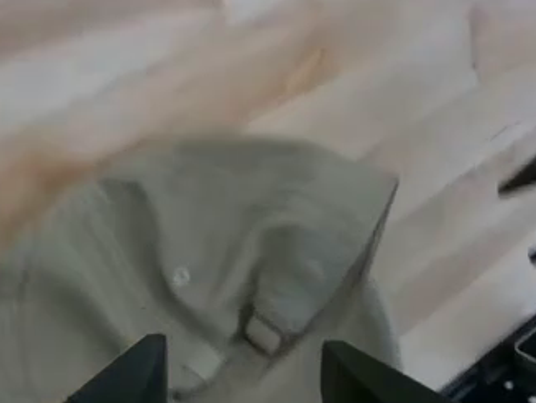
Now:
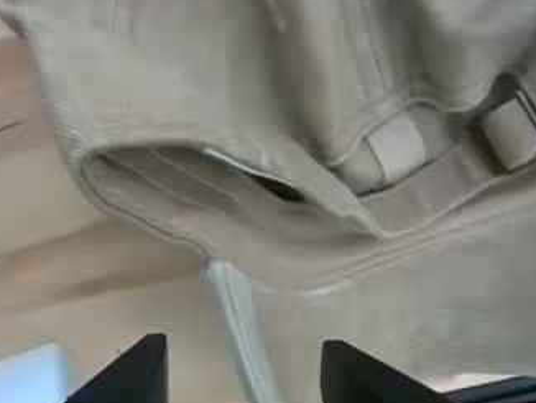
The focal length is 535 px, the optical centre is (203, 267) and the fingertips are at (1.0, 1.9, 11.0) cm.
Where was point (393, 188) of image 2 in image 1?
[212, 384]
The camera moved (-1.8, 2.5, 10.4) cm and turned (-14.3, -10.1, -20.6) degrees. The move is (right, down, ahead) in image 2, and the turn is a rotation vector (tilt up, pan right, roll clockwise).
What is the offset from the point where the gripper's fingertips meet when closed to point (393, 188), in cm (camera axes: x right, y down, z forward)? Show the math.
In image 1: (212, 384)
Lens distortion: small
Corrected for the turn = (212, 384) rotated by (14.3, 10.1, 20.6) degrees = (287, 264)
Parallax in x = 287 - 393 = -106 px
Pixels from centre = 287 - 203 = 84 px
Depth = (focal length * move right - pixels from centre * move ahead) / parallax = (535 * (-1.8) - 84 * 10.4) / (-106) = (-963 - 873.6) / (-106) = -1836.6 / (-106) = 17.3 cm
Right of the camera = (x - centre x) * depth / focal length = (393 - 203) * 17.3 / 535 = 6.1 cm
Down from the camera = (y - centre y) * depth / focal length = (188 - 267) * 17.3 / 535 = -2.6 cm
Offset = (right, down, depth) - fingertips = (6.1, -2.6, 17.3) - (1.0, 1.9, 11.0) = (5.1, -4.5, 6.3) cm
Between the fingers? no
